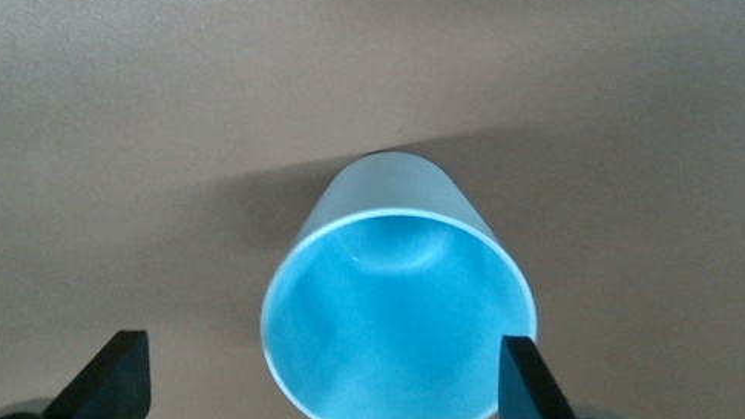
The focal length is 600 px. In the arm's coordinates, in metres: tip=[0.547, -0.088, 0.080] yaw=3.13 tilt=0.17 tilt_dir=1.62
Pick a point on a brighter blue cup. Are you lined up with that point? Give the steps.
Brighter blue cup: pixel (394, 298)
Spot straight below the gripper: (335, 243)
Offset right in the image ≈ 0.023 m
Offset up in the image ≈ -0.020 m
Image right, in the arm's axes = (cos(yaw), sin(yaw)) = (cos(3.13), sin(3.13)) = (-1.000, 0.012)
Image up, in the arm's axes = (-sin(yaw), cos(yaw)) = (-0.012, -1.000)
Move = offset right × image right + offset up × image up = 0.023 × (-1.000, 0.012) + (-0.020) × (-0.012, -1.000) = (-0.023, 0.020) m
Target = tip + move = (0.547, -0.088) + (-0.023, 0.020) = (0.524, -0.068) m
Distance to move = √((-0.023)² + 0.020²) = 0.030 m
Lined up (within 0.02 m)? 0.030 ≥ 0.02, so no
